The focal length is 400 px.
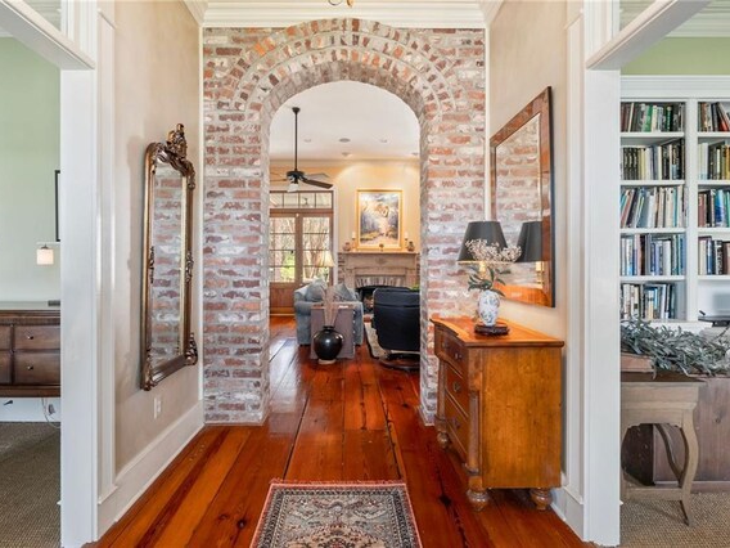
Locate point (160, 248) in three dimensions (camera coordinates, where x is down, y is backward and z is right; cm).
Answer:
(-15, -250, -125)

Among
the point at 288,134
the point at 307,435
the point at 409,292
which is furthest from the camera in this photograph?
the point at 288,134

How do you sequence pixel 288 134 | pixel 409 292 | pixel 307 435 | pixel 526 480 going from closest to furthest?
1. pixel 526 480
2. pixel 307 435
3. pixel 409 292
4. pixel 288 134

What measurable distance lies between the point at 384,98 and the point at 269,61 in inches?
108

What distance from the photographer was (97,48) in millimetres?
1877

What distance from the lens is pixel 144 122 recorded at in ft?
7.73

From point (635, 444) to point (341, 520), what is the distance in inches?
67.1

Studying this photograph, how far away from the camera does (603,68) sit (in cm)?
176

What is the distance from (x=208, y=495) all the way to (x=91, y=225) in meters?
1.51

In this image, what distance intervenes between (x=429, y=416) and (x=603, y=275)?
1799mm

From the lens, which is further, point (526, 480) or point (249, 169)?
point (249, 169)

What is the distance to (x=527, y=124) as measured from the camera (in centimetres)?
235

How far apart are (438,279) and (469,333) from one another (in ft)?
3.12

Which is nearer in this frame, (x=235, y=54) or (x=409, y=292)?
(x=235, y=54)

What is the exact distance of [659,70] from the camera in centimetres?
299

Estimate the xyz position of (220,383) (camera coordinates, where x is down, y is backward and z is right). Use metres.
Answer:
(0.86, -3.15, -1.12)

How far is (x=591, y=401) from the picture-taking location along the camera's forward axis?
1777mm

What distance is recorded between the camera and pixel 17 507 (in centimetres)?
214

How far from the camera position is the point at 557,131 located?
6.71 ft

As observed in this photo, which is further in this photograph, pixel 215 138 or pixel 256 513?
pixel 215 138

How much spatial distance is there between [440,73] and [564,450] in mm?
2738

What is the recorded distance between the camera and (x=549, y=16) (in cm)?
214

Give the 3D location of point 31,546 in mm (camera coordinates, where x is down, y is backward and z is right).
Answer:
(1211, -1840, -1480)
